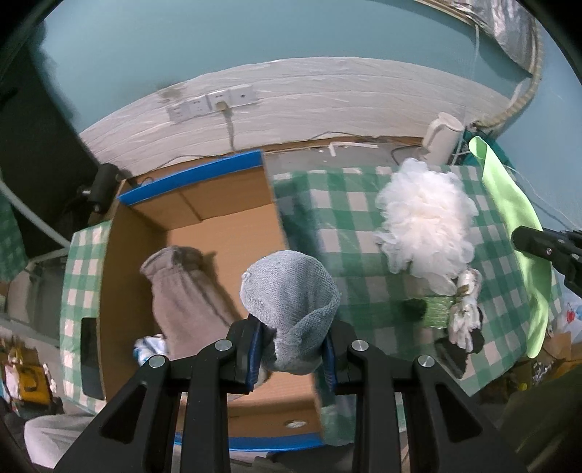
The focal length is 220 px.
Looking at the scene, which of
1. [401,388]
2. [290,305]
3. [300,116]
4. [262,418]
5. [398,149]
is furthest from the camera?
[398,149]

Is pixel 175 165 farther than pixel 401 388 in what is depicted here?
Yes

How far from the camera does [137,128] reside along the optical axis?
68.1 cm

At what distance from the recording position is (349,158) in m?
0.88

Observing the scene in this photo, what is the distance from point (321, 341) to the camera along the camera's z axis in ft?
0.29

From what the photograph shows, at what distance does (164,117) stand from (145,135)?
13.9 cm

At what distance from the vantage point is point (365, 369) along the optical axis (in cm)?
6.6

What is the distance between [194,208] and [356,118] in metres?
0.79

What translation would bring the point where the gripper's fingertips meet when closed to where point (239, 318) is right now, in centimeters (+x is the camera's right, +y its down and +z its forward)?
(-6.5, 6.1, 14.6)

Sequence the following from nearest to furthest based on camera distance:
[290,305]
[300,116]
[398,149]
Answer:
[290,305] → [300,116] → [398,149]

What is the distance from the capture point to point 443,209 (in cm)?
20.6

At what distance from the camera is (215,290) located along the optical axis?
0.28m

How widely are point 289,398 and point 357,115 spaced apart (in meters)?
0.95

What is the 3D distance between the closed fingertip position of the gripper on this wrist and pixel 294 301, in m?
0.04

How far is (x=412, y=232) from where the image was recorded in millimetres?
231

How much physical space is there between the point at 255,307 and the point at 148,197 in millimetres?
273

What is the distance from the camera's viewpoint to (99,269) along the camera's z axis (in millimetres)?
332

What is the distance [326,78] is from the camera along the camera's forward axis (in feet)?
2.05

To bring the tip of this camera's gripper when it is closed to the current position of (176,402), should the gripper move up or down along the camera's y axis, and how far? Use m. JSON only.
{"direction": "down", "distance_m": 0.024}

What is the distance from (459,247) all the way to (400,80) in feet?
2.59

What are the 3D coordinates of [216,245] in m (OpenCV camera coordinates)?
(-0.111, 0.000, 0.327)

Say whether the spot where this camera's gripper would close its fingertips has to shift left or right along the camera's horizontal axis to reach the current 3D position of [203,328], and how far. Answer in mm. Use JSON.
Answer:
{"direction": "left", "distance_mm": 103}

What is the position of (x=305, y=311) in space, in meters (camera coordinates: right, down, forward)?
(0.007, 0.028, 0.092)

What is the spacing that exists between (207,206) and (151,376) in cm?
29.3

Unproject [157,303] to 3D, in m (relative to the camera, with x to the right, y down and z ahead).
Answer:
(-0.166, 0.073, 0.239)

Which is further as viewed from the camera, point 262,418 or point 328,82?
point 328,82

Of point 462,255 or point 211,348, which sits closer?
point 211,348
